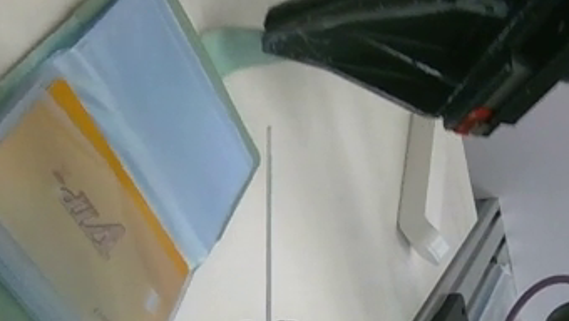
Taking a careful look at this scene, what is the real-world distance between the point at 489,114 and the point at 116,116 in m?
0.15

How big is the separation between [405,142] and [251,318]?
0.25 meters

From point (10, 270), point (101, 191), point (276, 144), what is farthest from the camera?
point (276, 144)

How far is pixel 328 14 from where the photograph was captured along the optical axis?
0.29 m

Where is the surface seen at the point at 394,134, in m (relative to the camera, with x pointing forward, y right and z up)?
(0.511, 0.076, 0.017)

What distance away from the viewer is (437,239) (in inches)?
18.74

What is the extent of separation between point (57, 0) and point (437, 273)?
38.6 centimetres

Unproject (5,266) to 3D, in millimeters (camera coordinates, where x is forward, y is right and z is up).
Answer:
(195, -76, -29)

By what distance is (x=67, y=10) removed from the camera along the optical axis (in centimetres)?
25.1

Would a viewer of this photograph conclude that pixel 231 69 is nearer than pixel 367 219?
Yes

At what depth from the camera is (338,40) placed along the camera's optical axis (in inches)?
11.62

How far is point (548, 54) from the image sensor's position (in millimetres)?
269

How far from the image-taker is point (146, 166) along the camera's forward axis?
0.844ft

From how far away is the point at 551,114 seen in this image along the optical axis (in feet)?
2.32

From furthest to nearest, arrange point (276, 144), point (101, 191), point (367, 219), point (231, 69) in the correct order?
point (367, 219), point (276, 144), point (231, 69), point (101, 191)

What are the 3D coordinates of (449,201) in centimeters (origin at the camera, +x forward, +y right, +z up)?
(57.7, 13.1, -3.3)

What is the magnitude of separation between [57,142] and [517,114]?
0.18 meters

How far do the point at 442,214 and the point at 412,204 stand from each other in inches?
2.68

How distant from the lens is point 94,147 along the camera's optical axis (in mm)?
234

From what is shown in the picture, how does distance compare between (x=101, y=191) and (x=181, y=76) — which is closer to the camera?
(x=101, y=191)

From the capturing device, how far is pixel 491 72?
28.2cm

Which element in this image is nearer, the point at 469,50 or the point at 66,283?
the point at 66,283

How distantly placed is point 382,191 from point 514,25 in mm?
222
